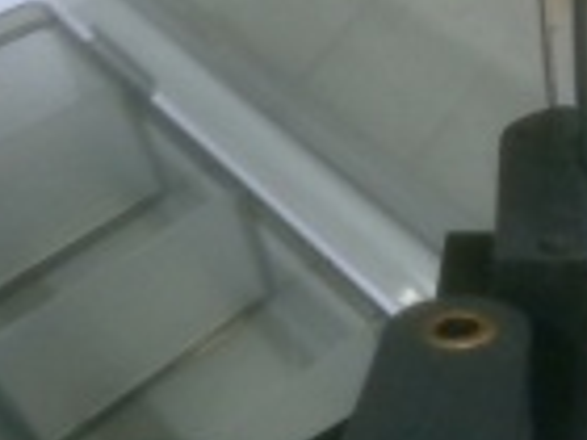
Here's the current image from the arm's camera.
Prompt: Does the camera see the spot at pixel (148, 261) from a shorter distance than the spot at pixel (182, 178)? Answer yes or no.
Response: Yes.

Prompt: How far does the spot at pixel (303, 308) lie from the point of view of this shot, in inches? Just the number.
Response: 9.3

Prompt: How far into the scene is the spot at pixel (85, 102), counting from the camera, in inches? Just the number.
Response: 9.6

